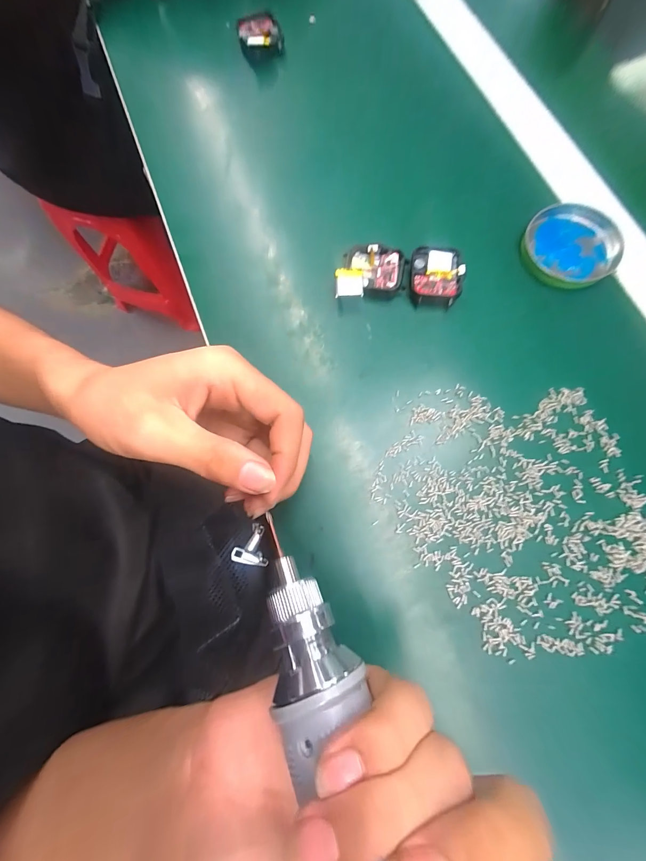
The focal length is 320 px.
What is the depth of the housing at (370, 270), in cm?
23.8
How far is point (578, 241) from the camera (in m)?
0.23
